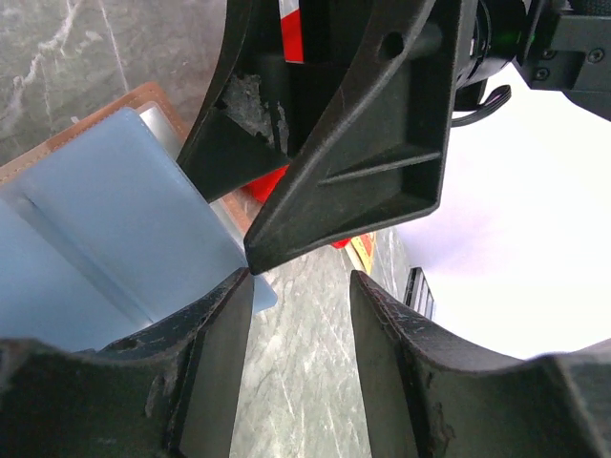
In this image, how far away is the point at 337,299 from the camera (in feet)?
1.210

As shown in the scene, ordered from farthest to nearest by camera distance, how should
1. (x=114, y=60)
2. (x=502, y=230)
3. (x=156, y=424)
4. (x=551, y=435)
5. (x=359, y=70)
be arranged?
(x=502, y=230) > (x=114, y=60) > (x=359, y=70) > (x=156, y=424) > (x=551, y=435)

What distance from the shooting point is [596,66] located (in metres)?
0.177

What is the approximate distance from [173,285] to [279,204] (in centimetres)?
6.1

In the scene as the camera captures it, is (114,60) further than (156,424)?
Yes

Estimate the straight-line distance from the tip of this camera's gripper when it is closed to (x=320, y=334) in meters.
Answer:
0.190

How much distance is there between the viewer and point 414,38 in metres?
0.110

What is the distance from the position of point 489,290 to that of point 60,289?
67.6 centimetres

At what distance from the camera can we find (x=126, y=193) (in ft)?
0.440

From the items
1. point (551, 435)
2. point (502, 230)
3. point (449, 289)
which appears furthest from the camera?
point (449, 289)

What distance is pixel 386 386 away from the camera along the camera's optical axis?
86mm

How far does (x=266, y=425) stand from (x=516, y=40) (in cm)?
26.4

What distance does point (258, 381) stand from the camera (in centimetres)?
24.2

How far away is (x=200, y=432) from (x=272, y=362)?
18.4cm

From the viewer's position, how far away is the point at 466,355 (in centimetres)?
6.9

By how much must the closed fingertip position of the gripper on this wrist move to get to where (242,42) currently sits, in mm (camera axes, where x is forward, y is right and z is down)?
(9, -28, -99)

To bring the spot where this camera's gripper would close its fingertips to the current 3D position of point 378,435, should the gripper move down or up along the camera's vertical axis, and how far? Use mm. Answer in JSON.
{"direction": "down", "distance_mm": 33}

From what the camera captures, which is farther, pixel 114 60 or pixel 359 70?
pixel 114 60

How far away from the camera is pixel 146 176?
13.3 centimetres

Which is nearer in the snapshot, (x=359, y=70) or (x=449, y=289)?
(x=359, y=70)

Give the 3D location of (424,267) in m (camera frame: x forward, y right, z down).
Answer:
(0.690, 0.221, 0.067)

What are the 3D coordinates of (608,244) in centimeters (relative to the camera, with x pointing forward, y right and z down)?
(54.9, 45.2, 2.0)

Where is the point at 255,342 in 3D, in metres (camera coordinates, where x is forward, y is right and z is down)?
(0.249, -0.033, 0.074)

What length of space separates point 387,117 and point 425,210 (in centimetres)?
4.1

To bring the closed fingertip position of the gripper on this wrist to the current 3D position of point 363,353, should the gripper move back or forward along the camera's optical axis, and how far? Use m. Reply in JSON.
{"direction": "back", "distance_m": 0.032}

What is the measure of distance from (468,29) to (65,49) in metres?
0.181

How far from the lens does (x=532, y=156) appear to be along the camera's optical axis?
1.757 feet
